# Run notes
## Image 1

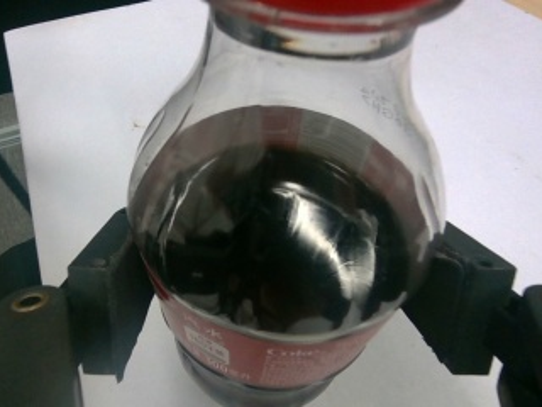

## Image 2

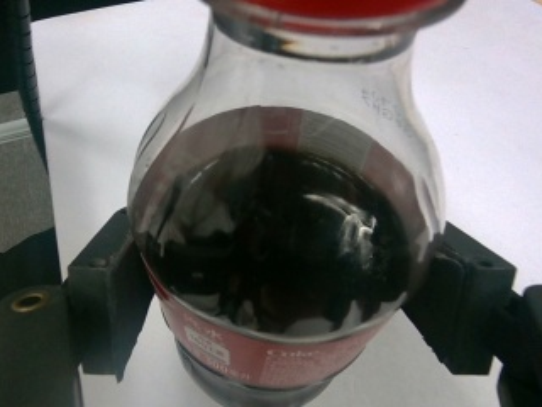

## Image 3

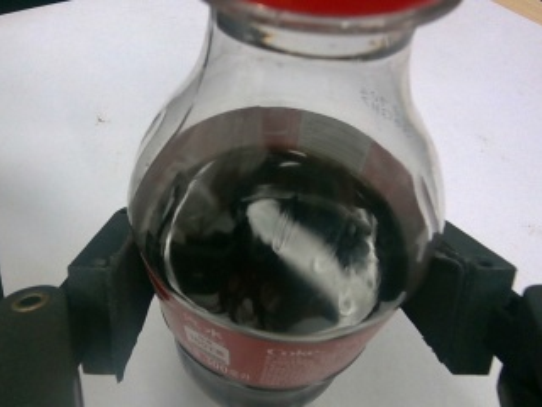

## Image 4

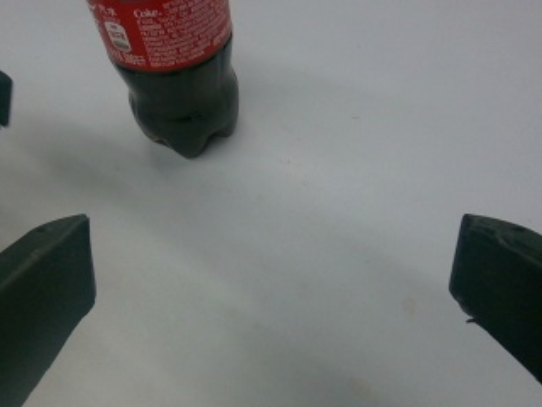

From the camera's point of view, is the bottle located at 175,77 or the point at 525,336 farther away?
The bottle located at 175,77
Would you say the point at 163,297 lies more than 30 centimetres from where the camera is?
No
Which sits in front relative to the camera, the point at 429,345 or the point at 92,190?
The point at 429,345
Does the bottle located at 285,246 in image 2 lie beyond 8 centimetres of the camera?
No
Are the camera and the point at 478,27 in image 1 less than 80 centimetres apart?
Yes
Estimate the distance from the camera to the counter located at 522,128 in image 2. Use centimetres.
28.4 centimetres
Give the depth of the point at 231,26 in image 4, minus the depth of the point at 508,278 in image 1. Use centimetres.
9.5 centimetres
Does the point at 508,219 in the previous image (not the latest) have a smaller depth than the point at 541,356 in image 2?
No
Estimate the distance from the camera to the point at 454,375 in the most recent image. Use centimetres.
15.9 centimetres
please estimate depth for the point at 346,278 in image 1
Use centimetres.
6.8 centimetres
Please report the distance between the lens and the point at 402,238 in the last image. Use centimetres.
19.3 centimetres
